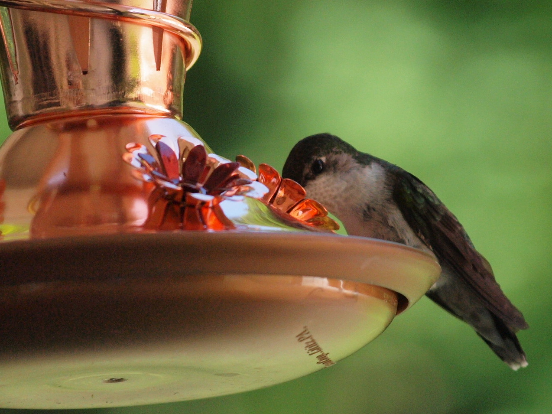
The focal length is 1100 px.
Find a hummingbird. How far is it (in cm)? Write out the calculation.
Pixel: (413, 226)
Edges: (305, 138), (525, 359)
Size in pixels = √((525 - 305)² + (359 - 138)²) = 312 px
Physical size ≈ 7.3 cm
Distance = focal length · physical size / size in pixels = 1100 · 7.3 / 312 = 25.7 cm
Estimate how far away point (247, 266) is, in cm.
13.2
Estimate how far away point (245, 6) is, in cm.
33.1
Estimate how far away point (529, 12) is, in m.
0.34
